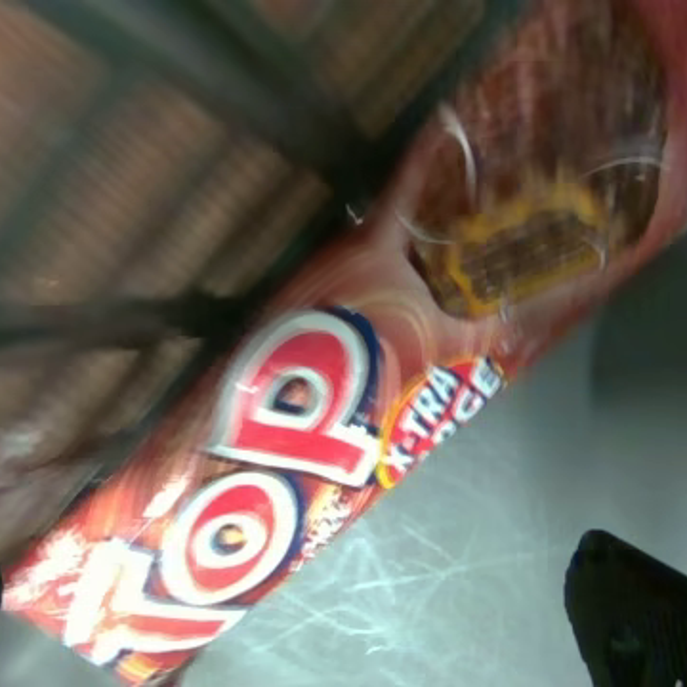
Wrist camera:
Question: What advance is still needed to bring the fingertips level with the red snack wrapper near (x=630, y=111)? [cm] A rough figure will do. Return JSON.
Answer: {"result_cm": 4}

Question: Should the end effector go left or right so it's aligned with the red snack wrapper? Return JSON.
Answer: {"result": "right"}

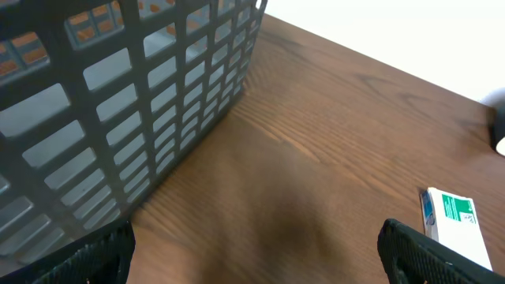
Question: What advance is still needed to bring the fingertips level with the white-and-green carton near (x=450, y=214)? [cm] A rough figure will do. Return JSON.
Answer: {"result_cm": 16}

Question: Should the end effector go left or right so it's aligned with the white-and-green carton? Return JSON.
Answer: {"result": "right"}

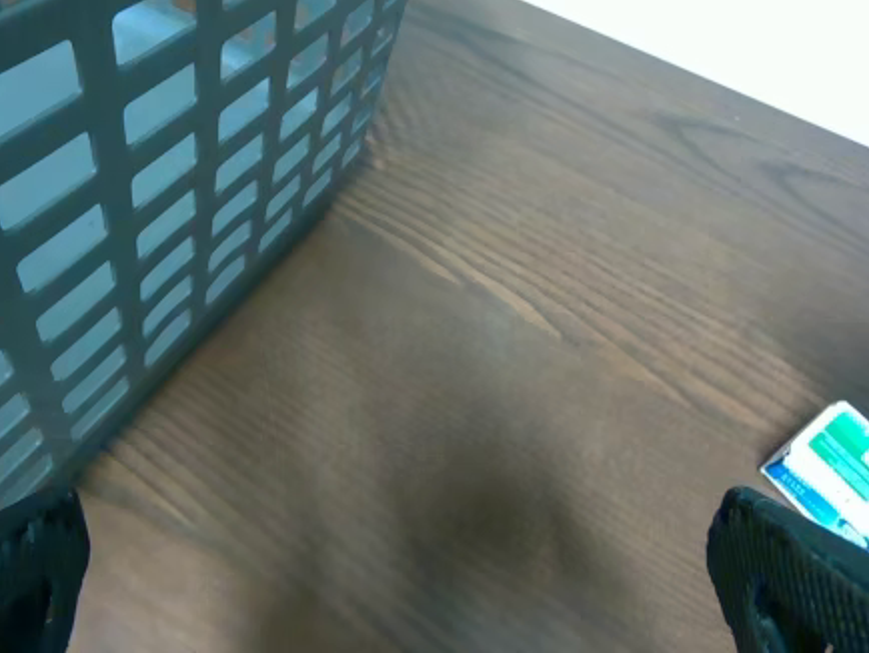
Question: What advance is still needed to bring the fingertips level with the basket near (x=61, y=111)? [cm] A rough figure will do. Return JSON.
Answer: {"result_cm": 6}

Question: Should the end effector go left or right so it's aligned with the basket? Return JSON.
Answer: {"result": "left"}

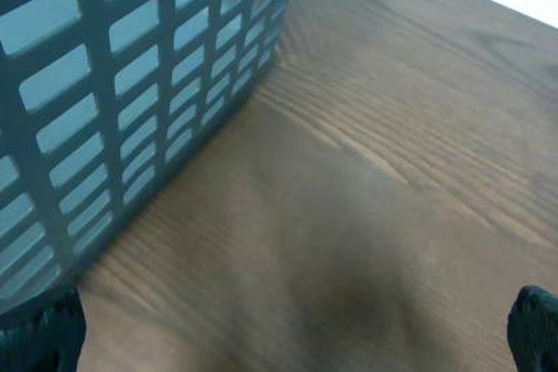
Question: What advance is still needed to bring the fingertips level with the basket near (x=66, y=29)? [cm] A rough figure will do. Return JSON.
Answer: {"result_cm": 6}

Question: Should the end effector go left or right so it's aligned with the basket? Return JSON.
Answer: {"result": "left"}

